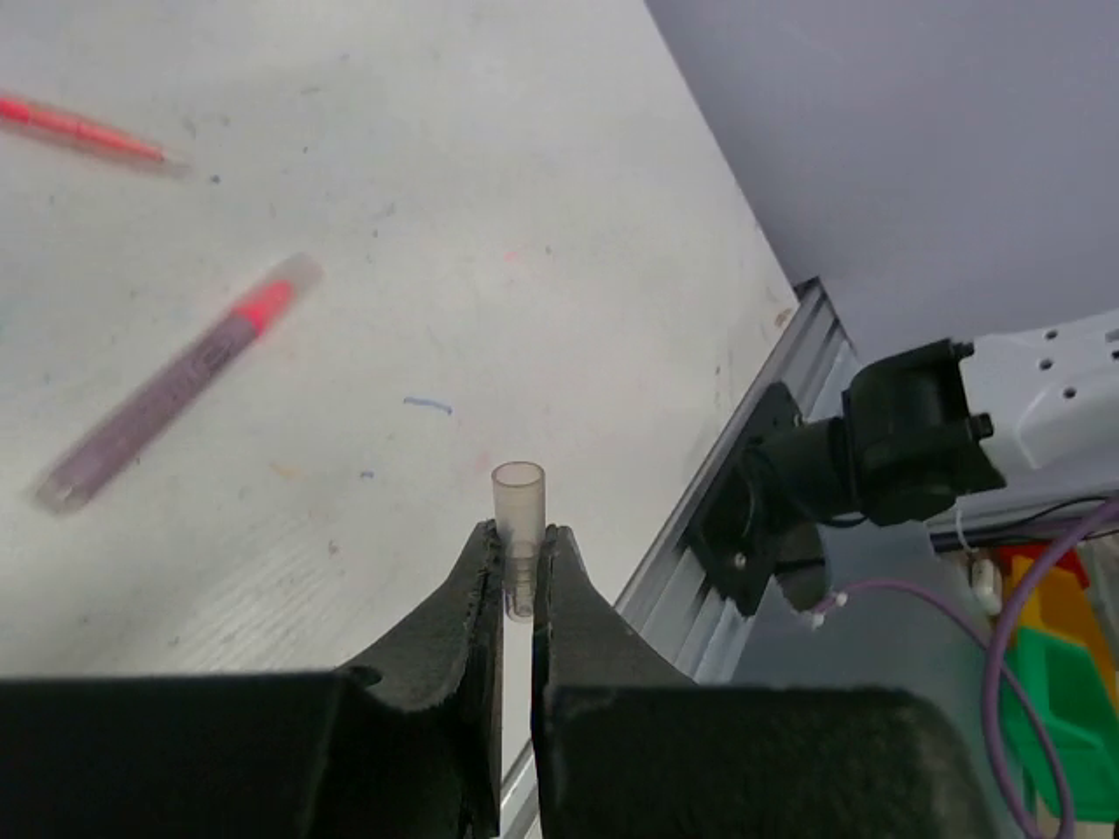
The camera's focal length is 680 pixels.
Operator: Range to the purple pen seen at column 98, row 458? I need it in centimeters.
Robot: 19.4 centimeters.
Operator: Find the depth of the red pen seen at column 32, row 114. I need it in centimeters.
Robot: 20.5 centimeters.
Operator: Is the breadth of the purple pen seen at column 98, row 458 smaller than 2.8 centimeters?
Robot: Yes.
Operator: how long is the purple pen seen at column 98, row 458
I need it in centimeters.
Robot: 12.5 centimeters.
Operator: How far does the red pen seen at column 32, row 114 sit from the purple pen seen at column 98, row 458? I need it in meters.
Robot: 0.108 meters.
